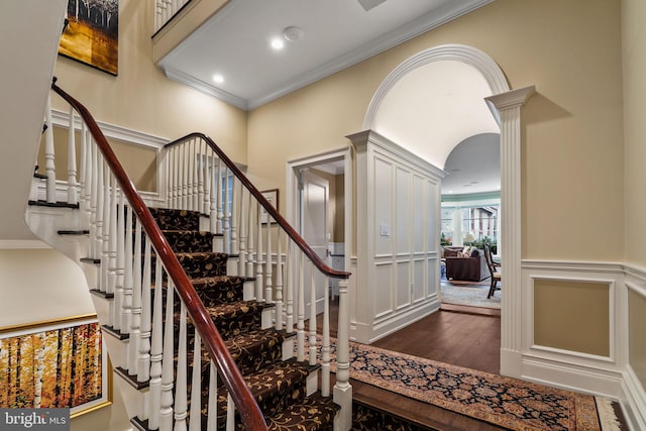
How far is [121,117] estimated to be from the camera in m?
3.54

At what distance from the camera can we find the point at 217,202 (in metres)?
3.13

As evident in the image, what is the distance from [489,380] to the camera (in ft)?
7.79

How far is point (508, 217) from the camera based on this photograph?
2506 millimetres

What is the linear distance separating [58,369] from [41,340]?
435 millimetres

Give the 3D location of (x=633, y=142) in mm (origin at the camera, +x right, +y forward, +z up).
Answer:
(1927, 1924, 451)

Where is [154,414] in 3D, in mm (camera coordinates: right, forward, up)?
(-809, 1491, -957)

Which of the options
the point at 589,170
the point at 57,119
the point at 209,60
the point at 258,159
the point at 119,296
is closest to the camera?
the point at 119,296

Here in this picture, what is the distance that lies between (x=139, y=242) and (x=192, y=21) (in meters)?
2.70

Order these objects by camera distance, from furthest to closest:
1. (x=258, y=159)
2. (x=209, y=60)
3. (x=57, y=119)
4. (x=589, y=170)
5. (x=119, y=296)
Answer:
(x=258, y=159), (x=209, y=60), (x=57, y=119), (x=589, y=170), (x=119, y=296)

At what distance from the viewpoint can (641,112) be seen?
5.82 feet

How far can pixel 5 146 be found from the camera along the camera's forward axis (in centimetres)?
166

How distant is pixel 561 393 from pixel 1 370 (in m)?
5.06

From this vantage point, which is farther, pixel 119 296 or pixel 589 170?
pixel 589 170

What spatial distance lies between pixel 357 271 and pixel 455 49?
7.73 feet

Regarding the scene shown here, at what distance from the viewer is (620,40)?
2.15 meters

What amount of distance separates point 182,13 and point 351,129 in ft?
7.23

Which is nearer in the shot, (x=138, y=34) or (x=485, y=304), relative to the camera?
(x=138, y=34)

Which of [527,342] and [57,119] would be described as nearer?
[527,342]

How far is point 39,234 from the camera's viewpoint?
218 cm

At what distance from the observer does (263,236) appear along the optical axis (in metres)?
4.60

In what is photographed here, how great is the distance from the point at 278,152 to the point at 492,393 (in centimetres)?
358

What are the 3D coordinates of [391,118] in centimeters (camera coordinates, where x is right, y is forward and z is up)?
(80, 363, 114)
